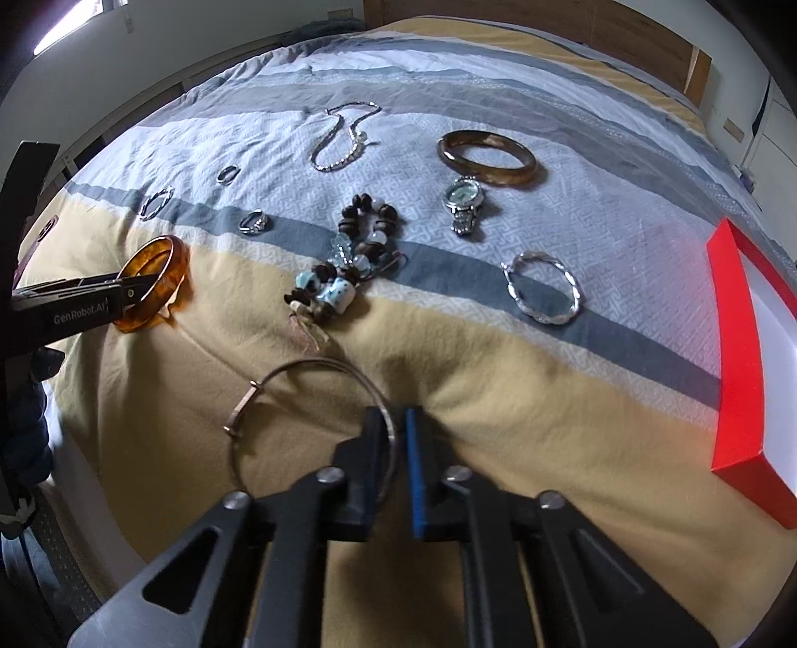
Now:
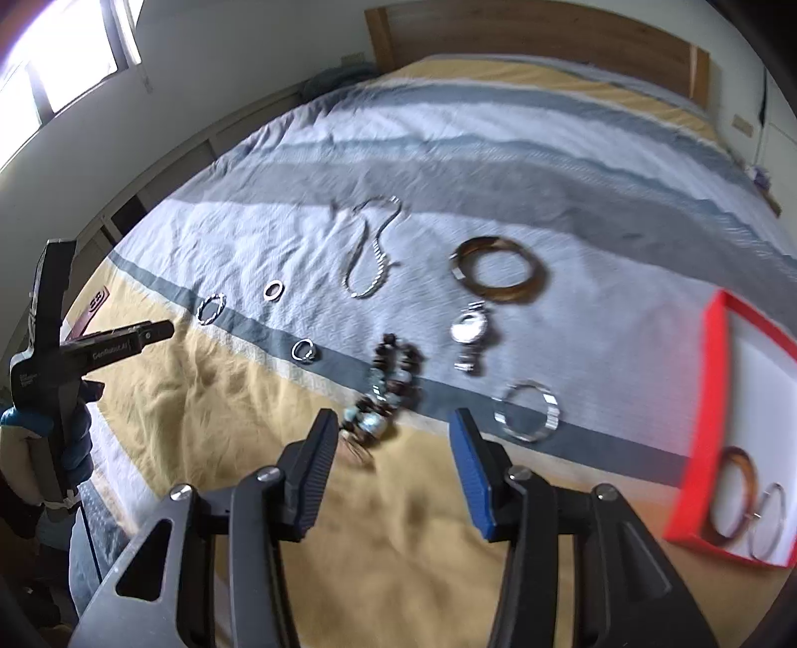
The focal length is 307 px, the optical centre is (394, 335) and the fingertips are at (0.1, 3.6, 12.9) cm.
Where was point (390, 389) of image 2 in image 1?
[360, 251]
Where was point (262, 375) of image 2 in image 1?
[199, 255]
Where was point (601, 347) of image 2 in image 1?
[613, 243]
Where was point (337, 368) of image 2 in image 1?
[292, 237]
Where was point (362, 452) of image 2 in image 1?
[318, 331]
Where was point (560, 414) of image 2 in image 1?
[581, 298]
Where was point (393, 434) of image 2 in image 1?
[363, 309]
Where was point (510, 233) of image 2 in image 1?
[503, 133]
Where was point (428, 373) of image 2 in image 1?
[411, 236]
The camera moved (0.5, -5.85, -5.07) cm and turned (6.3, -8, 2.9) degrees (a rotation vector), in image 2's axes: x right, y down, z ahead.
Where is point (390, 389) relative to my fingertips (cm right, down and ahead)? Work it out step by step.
In image 1: (360, 251)
Lens distortion: small
Corrected for the turn = (360, 251) rotated by (-6.3, 8, -2.9) degrees = (400, 288)
Parallax in y = 288 - 389 = -101 px
Pixels from centre = 288 - 335 = -47 px
Depth = (focal length * move down - pixels from centre * move ahead) / parallax = (307 * (-5.85) - (-47) * (-5.07)) / (-101) = (-1795.95 - 238.29) / (-101) = -2034.24 / (-101) = 20.1 cm
Right of the camera = (x - centre x) * depth / focal length = (390 - 394) * 20.1 / 307 = -0.3 cm
Down from the camera = (y - centre y) * depth / focal length = (389 - 335) * 20.1 / 307 = 3.5 cm
From the fingertips = (right, down, depth) - fingertips = (-0.3, 3.5, 20.1) - (0.1, 3.6, 12.9) = (-0.4, -0.1, 7.2) cm
If I closed now, would that point be between the fingertips? no
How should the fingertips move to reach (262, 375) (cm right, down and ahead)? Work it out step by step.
In image 1: (199, 255)
Lens distortion: too large to triangulate
Depth: about 22.8 cm
Right of the camera: about -10.5 cm
Down from the camera: about 3.1 cm
From the fingertips = (right, down, depth) - fingertips = (-10.5, 3.1, 22.8) - (0.1, 3.6, 12.9) = (-10.6, -0.5, 9.9) cm
If I closed now, would that point be between the fingertips? no
